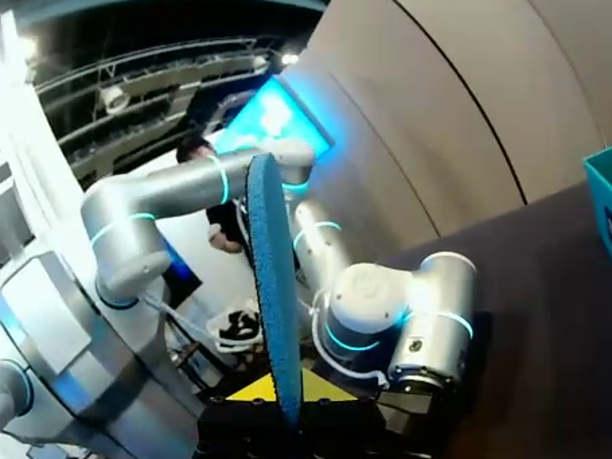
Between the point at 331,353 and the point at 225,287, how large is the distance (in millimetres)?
2691

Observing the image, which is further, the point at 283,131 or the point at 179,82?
the point at 179,82

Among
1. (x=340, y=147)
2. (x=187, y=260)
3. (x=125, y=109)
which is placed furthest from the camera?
(x=125, y=109)

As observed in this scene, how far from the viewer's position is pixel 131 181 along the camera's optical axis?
0.395m

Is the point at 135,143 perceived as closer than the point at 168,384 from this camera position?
No

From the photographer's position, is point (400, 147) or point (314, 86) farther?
point (314, 86)

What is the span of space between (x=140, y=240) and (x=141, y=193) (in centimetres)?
8.2

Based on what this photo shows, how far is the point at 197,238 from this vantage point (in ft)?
9.533

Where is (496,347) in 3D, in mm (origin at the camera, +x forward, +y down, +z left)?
(318, 161, -283)

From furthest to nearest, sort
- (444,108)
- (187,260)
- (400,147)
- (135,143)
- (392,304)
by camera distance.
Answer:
1. (135,143)
2. (187,260)
3. (400,147)
4. (444,108)
5. (392,304)

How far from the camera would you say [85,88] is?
3.161 metres

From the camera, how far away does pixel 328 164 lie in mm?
2319

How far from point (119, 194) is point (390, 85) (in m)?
1.508

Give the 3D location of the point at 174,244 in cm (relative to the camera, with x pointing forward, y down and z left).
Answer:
(275.6, 12.8, 138.3)

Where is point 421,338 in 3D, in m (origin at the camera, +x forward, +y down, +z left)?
(0.292, 0.122, -0.136)

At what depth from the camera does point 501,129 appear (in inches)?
42.01

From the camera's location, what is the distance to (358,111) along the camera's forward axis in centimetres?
177.6

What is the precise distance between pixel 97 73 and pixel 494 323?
17.767 ft

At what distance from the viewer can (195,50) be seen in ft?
14.038

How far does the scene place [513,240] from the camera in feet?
1.633

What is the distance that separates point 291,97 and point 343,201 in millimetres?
1059

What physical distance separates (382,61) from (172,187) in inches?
55.09

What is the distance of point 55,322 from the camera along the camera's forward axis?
0.375m
